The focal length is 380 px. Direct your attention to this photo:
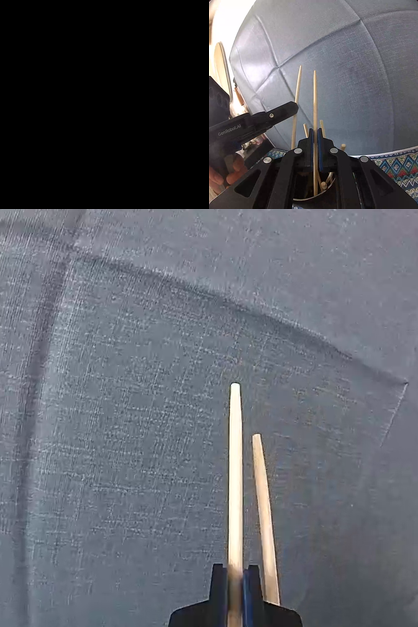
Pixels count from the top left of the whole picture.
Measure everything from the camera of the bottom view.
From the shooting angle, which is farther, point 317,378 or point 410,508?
point 410,508

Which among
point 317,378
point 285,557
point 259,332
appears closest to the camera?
point 259,332

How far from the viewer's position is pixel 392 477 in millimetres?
254

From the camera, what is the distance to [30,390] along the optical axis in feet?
0.487

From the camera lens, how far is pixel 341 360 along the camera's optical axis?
0.202 metres

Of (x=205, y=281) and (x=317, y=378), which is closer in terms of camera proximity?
(x=205, y=281)

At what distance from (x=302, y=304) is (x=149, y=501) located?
0.411 ft

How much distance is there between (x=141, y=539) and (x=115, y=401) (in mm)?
77

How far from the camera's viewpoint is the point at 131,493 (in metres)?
0.182

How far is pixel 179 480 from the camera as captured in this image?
0.190m

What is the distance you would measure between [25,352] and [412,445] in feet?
0.824

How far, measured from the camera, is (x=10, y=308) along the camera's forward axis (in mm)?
135

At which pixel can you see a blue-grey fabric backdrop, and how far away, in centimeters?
(47, 358), 14.7 centimeters

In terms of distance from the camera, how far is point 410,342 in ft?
0.719

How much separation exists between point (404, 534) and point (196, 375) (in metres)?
0.242

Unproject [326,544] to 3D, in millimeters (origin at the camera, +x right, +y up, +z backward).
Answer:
(83, -88, -251)

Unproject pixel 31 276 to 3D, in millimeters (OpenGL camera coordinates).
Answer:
(-70, 59, -134)

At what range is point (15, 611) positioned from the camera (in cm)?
17.8
